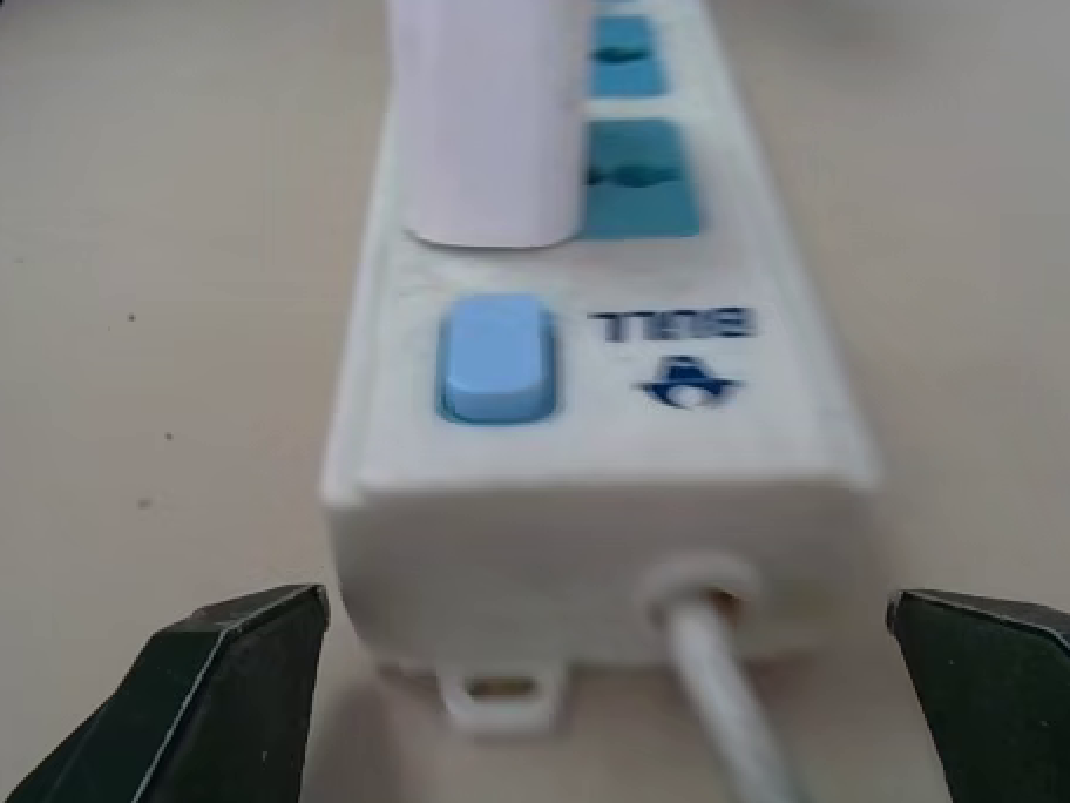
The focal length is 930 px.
Operator: Grasp planning: width of the switch at (498, 336)?
Robot: About 1.3 cm.
